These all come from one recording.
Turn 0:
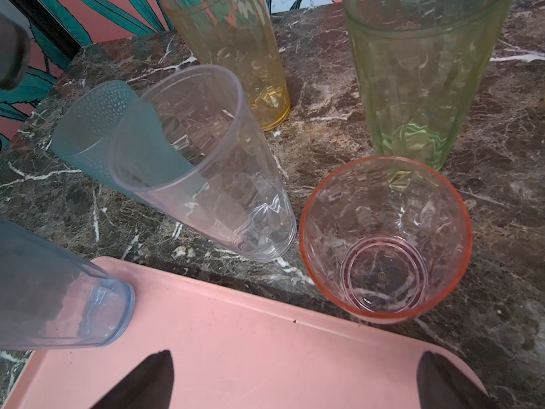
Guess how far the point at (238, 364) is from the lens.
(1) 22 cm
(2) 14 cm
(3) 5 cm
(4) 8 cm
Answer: 1
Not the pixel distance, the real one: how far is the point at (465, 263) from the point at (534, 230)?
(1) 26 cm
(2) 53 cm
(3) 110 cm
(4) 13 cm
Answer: 4
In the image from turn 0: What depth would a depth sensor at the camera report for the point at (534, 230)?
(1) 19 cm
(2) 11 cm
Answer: 1
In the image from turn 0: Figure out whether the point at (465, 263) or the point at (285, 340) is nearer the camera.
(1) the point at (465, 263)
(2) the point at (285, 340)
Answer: 1
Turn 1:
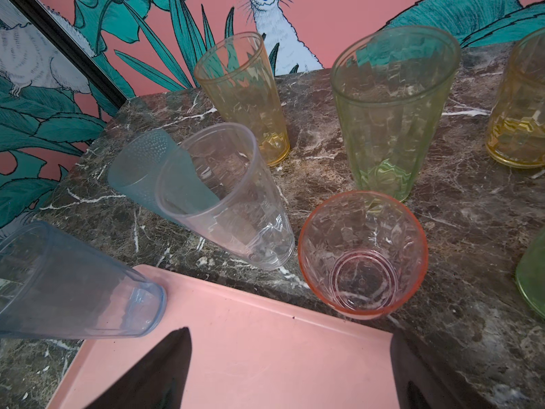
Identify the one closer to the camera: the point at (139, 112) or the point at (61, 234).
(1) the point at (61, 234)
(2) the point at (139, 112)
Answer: 1
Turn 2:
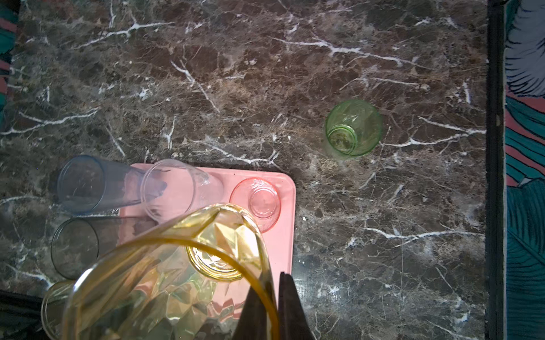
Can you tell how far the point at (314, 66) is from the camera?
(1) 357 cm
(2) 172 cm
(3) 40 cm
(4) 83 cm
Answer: 3
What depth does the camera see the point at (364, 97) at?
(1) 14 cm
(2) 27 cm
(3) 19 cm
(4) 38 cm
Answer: 4
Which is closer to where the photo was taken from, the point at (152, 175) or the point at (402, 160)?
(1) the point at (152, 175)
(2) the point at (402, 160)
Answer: 1
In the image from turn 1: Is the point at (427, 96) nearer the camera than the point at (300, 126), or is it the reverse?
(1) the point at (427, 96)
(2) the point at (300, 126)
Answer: 1
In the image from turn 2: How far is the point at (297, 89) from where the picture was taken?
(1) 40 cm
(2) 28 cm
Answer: 1
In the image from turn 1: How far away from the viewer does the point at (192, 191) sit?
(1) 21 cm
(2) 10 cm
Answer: 1
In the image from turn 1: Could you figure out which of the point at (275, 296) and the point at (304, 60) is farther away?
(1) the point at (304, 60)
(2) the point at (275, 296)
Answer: 1
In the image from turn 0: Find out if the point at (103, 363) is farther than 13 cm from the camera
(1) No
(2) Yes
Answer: 2
